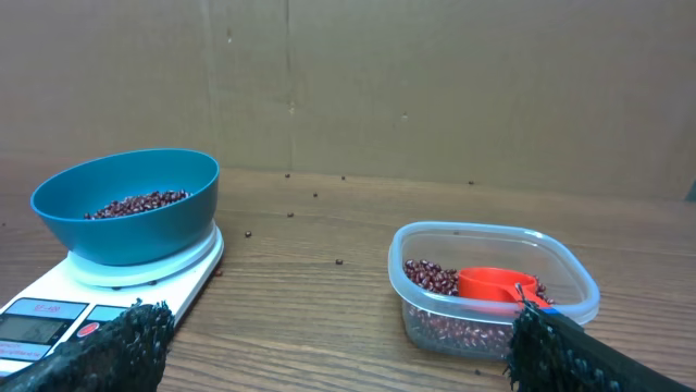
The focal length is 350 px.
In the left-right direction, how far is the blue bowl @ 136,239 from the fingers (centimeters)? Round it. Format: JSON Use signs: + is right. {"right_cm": -18}
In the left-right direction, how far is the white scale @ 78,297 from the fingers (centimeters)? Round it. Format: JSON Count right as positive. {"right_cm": -24}
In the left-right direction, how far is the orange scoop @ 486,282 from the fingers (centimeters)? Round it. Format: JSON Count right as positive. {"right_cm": 12}
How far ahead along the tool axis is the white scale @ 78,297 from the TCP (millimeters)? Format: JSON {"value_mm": 176}
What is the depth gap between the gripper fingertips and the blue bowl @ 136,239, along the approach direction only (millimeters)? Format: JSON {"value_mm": 188}
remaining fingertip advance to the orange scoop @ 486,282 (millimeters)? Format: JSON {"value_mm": 176}
